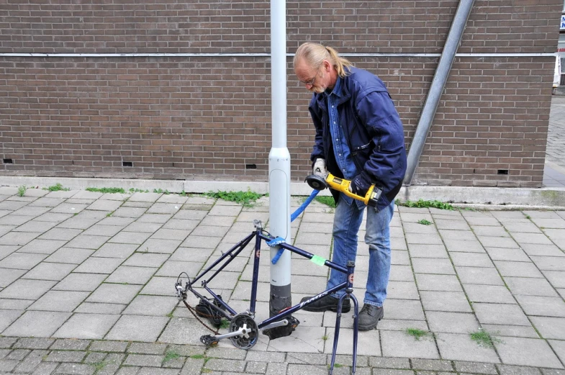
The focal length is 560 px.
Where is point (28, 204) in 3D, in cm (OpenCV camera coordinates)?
(-297, 20, 654)

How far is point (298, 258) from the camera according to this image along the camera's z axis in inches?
200

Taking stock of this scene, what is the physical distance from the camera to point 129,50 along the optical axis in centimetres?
670

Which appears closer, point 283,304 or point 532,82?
point 283,304

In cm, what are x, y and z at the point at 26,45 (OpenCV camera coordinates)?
(-313, -173, 682)

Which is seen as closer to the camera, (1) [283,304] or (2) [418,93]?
(1) [283,304]

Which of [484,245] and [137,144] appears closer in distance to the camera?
[484,245]

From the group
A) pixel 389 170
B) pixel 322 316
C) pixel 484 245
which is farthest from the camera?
pixel 484 245

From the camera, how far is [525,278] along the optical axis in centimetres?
465

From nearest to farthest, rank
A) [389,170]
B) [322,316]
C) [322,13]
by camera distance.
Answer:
[389,170] → [322,316] → [322,13]

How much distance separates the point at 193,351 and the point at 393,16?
440 centimetres

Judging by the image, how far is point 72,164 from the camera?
7.09 m

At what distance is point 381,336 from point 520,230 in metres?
2.75

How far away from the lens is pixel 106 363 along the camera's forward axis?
3453 millimetres

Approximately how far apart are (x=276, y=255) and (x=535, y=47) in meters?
4.29

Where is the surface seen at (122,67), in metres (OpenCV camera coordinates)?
(-1.93, -1.45, 6.74)

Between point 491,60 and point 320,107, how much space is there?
137 inches

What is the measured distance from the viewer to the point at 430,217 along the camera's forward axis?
6168 mm

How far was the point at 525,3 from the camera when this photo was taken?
6.09 m

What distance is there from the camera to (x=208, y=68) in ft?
21.8

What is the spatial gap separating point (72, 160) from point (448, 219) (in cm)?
463

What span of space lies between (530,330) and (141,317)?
8.91 ft

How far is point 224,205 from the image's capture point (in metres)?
6.56
